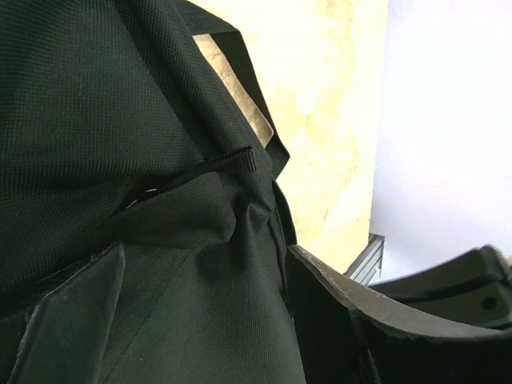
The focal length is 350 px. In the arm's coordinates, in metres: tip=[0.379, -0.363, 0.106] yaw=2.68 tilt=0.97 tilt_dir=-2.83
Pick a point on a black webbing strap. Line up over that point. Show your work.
Black webbing strap: at (202, 23)
Spot straight below the gripper: (154, 231)
Offset right in the image ≈ 0.079 m
Offset up in the image ≈ 0.117 m
Image right, in the arm's axes = (cos(yaw), sin(yaw)) = (cos(2.68), sin(2.68)) = (-0.895, 0.445)
Image up, in the arm's axes = (-sin(yaw), cos(yaw)) = (-0.445, -0.895)
Move = offset right · image right + offset up · image up = 0.079 · (-0.895, 0.445) + 0.117 · (-0.445, -0.895) = (-0.123, -0.070) m
Goal = tip + move = (0.379, -0.363) + (-0.123, -0.070) = (0.256, -0.433) m
Distance to move = √((-0.123)² + (-0.070)²) = 0.142 m
Lined up before moving (within 0.02 m)? 0.142 ≥ 0.02, so no
